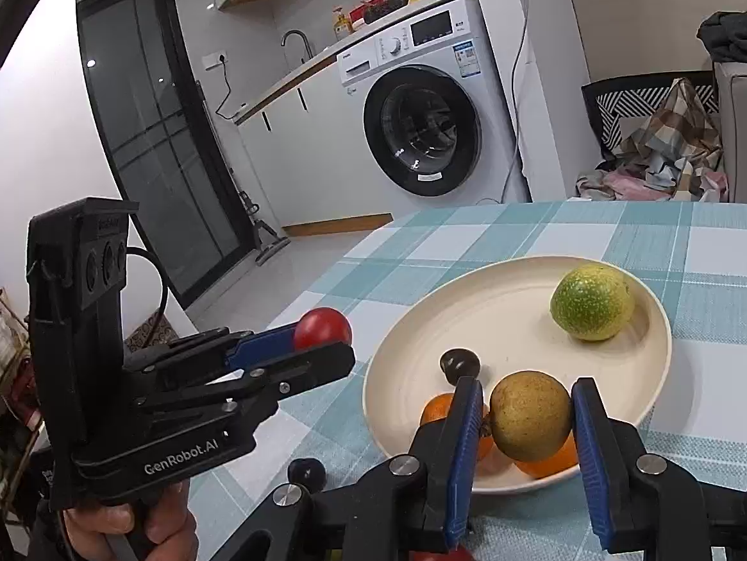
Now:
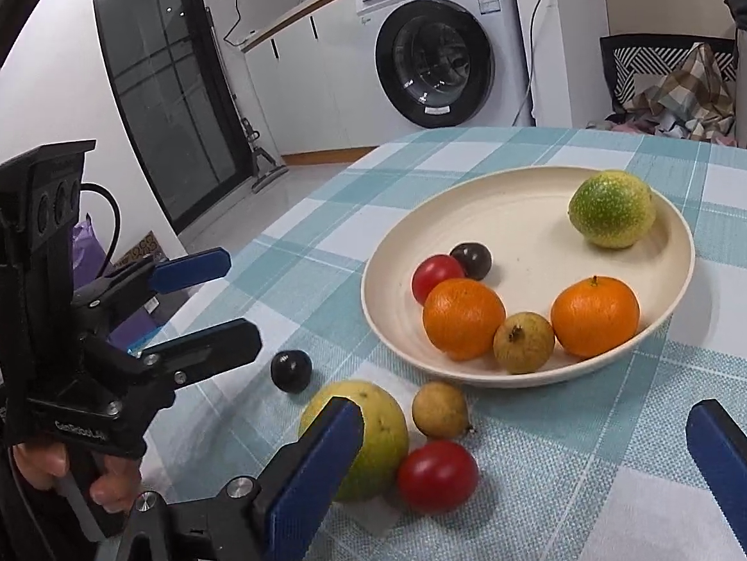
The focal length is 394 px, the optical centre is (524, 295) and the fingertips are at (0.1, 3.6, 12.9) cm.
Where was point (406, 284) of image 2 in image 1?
[404, 388]
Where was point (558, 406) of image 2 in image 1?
[549, 507]
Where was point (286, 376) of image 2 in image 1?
[303, 480]
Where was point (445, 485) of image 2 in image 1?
out of view
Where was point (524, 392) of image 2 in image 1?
[517, 496]
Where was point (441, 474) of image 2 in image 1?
out of view
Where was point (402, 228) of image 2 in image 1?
[397, 333]
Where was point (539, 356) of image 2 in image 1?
[529, 460]
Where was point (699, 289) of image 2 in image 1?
[682, 372]
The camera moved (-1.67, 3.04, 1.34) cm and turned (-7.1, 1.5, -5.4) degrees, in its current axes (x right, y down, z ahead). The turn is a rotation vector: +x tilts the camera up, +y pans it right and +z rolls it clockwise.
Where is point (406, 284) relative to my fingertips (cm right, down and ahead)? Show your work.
Match in image 1: (404, 388)
Lens distortion: too large to triangulate
Depth by eye ≈ 24.1 cm
Right of the camera ≈ -7.5 cm
Down from the camera ≈ -0.7 cm
From the fingertips = (right, down, depth) − fingertips = (-7.5, -0.7, 24.1) − (0.1, 3.6, 12.9) = (-7.6, -4.3, 11.2) cm
If I closed now, would that point be between the fingertips? no
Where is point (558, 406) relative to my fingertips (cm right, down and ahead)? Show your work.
Match in image 1: (549, 507)
Lens distortion: too large to triangulate
Depth by eye ≈ 17.1 cm
Right of the camera ≈ 1.5 cm
Down from the camera ≈ 5.0 cm
From the fingertips = (right, down, depth) − fingertips = (1.5, 5.0, 17.1) − (0.1, 3.6, 12.9) = (1.4, 1.4, 4.2) cm
If I closed now, would that point be between the fingertips? no
